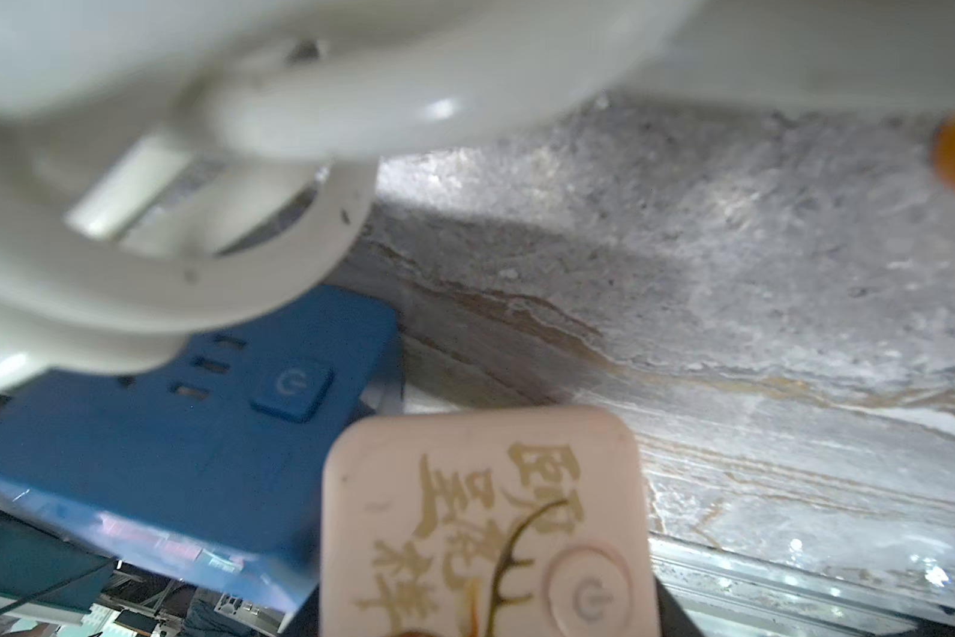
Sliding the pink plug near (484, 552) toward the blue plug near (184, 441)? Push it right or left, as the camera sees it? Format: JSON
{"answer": "left"}

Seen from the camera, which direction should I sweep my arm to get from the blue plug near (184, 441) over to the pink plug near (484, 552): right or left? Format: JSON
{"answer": "right"}

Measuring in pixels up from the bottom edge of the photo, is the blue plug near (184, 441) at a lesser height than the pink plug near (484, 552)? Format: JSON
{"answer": "no"}

